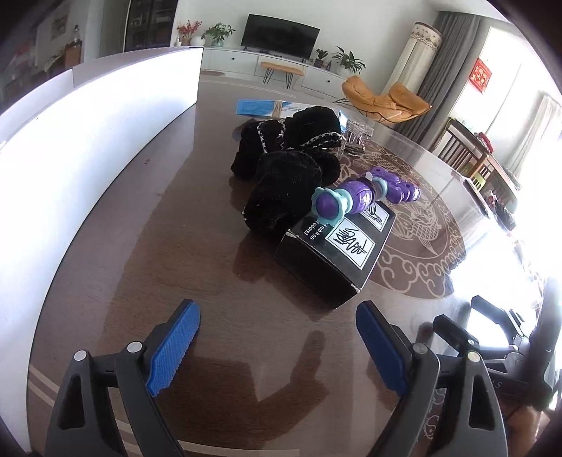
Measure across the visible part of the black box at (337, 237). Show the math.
Real size: about 5.0 cm
Edges: (308, 213), (373, 268)
Size in the image = sqrt((373 - 308)^2 + (268 - 213)^2) = 85 px
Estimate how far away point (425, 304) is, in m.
0.154
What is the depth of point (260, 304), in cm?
12.3
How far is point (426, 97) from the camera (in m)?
1.531
